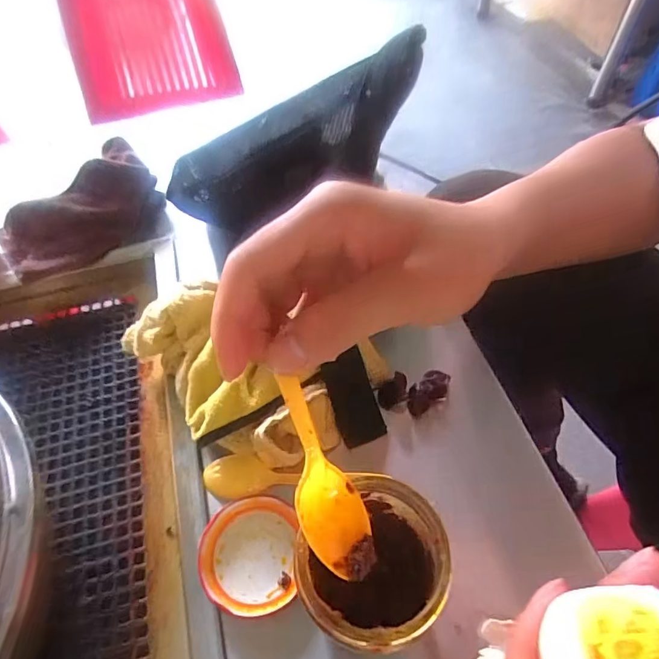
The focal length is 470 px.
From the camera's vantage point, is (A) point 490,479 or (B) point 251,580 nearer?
(B) point 251,580

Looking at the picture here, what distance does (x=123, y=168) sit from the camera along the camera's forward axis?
0.482 m

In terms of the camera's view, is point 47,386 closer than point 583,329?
Yes

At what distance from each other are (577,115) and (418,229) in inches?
55.70

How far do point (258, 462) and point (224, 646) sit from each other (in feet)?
0.360

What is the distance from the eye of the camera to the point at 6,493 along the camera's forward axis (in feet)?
0.781

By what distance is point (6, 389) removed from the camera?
15.73 inches

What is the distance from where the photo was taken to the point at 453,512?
50.1 cm

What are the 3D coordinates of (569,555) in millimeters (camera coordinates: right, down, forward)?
(239, 226, 470)

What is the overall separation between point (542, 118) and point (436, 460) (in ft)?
4.024

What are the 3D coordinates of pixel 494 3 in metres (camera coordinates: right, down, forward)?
(0.547, -1.079, 1.574)

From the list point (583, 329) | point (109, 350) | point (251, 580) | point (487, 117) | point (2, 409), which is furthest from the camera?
point (487, 117)

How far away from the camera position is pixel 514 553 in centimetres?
48.2

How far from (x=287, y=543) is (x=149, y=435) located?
14.4cm

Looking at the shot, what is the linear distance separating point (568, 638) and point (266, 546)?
21.1 cm

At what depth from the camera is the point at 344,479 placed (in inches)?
8.39

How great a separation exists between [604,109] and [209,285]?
1.435 meters

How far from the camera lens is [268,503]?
31.8cm

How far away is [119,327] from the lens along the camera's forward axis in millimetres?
437

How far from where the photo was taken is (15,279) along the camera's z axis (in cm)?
44.0

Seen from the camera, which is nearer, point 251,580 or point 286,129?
point 251,580

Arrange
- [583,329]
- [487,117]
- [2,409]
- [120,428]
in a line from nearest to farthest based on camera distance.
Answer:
1. [2,409]
2. [120,428]
3. [583,329]
4. [487,117]

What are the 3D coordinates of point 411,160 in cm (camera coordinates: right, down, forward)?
(23.9, -49.3, 137.9)
